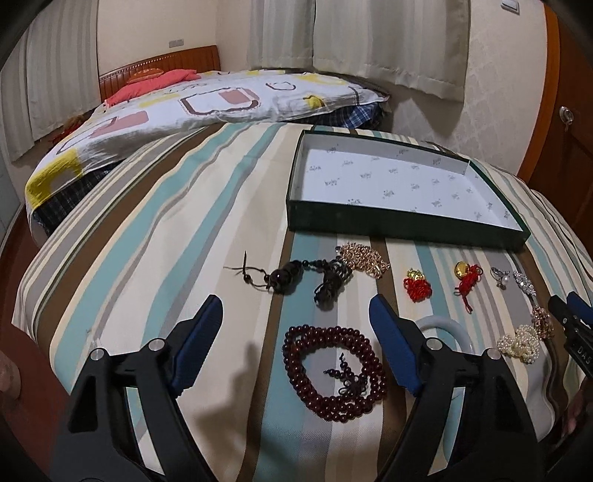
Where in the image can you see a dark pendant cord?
(289, 276)

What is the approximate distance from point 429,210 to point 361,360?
213 mm

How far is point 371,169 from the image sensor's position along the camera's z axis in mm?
321

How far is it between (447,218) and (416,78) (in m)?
0.932

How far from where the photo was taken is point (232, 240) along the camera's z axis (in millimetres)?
208

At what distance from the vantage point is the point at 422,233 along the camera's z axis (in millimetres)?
207

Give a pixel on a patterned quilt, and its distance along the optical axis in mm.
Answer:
[167,108], 546 mm

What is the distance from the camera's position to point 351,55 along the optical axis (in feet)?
2.720

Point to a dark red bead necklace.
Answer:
(334, 375)

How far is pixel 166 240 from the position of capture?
0.672ft

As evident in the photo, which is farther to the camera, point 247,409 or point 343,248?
point 343,248

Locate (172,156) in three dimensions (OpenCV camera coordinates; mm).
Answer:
(-231, -155, 361)

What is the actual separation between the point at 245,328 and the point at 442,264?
0.190 meters

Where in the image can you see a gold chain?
(365, 260)

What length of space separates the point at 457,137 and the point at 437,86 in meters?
0.249

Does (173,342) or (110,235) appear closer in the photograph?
(173,342)

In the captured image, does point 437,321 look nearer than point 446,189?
Yes

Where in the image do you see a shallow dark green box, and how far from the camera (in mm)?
(404, 223), 200 mm

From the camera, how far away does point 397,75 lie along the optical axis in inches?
30.42

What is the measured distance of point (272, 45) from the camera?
111.0 cm

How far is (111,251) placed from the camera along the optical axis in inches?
7.50

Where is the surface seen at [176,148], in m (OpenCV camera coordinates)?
(-0.247, -0.186, 0.394)
